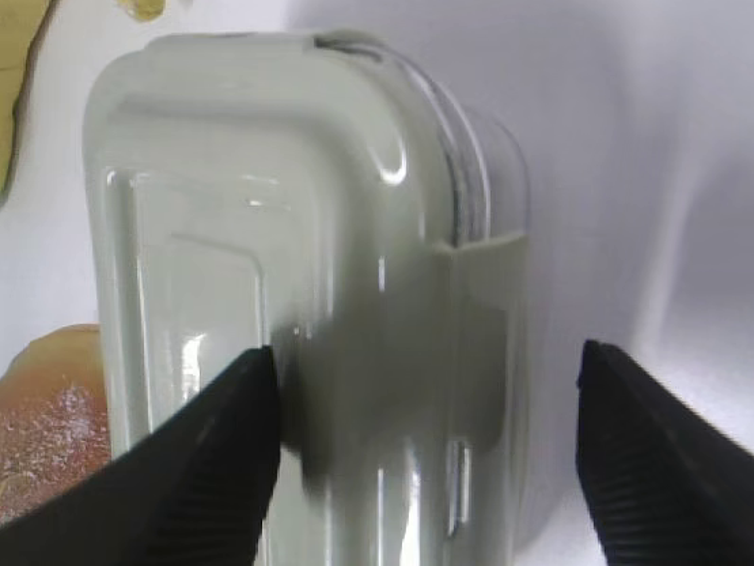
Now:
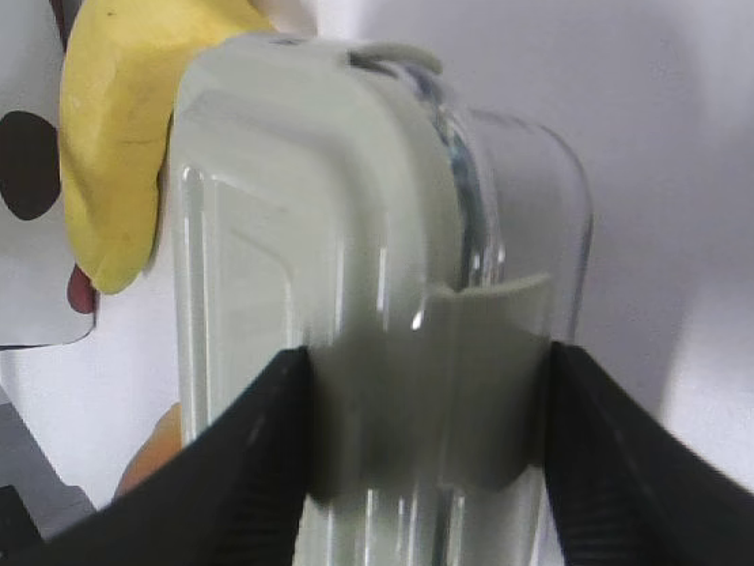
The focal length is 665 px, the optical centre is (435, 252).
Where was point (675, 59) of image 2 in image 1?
[526, 43]
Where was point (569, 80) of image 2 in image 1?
[438, 52]
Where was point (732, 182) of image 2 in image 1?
[565, 154]
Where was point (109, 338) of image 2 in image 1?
out of view
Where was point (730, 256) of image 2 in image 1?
[559, 216]
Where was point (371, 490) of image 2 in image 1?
moved
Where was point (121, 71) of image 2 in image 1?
out of view
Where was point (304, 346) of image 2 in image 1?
moved
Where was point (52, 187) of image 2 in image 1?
out of view
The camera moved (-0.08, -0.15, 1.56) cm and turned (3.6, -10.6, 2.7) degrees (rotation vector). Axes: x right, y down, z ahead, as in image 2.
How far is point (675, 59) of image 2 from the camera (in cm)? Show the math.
Match in image 1: (526, 43)
Lens distortion: small
With the camera's turn undone = (526, 43) rotated by (-3.6, 10.6, -2.7) degrees = (644, 73)
Disparity in x = 644 - 675 = -31 px
Pixels from centre = 644 - 435 = 209 px
Depth = (focal length × move right - pixels from centre × move ahead) / disparity = (665 × (-0.08) - 209 × 1.56) / (-31) = (-53.2 - 326.04) / (-31) = -379.24 / (-31) = 12.2 cm
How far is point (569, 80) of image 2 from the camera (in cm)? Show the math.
Match in image 1: (438, 52)
Lens distortion: small
With the camera's turn undone = (438, 52) rotated by (-3.6, 10.6, -2.7) degrees = (553, 91)
Disparity in x = 553 - 569 = -16 px
Pixels from centre = 553 - 435 = 118 px
Depth = (focal length × move right - pixels from centre × move ahead) / disparity = (665 × (-0.08) - 118 × 1.56) / (-16) = (-53.2 - 184.08) / (-16) = -237.28 / (-16) = 14.8 cm
